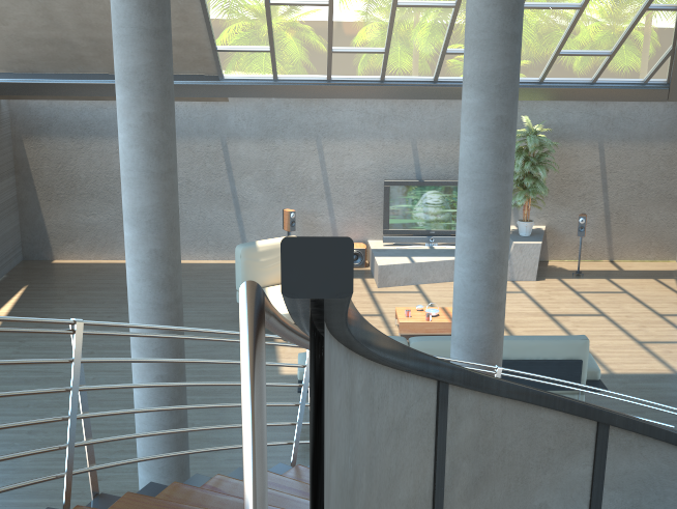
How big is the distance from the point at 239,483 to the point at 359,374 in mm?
2056

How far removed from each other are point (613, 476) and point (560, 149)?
397 inches

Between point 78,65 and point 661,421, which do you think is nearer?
point 661,421

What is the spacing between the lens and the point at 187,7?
37.1ft

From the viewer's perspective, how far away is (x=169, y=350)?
6.50m

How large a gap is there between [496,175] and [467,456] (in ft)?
8.65

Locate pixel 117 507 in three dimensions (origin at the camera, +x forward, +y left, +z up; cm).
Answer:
(369, 89, -102)

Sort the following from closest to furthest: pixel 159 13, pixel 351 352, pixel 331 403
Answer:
pixel 331 403
pixel 351 352
pixel 159 13

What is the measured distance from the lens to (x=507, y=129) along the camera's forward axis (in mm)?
6152

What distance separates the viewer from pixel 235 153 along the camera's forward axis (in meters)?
14.7

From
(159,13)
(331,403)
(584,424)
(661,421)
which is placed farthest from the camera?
(661,421)

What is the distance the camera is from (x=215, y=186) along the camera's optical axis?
14.8 metres

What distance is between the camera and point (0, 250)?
45.9 feet

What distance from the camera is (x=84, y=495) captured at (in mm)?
7745

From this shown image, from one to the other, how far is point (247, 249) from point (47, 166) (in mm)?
4580

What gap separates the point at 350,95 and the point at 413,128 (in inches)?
59.7

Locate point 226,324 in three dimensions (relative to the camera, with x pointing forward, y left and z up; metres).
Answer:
(11.99, 1.46, -0.92)

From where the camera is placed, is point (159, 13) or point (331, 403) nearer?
point (331, 403)

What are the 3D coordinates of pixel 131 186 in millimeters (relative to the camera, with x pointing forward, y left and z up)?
(6190, 1382, 456)

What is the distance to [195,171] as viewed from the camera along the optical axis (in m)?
14.7

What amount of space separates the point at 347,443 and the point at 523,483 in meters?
2.53

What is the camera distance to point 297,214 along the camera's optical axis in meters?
14.9

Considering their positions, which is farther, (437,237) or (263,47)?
(437,237)
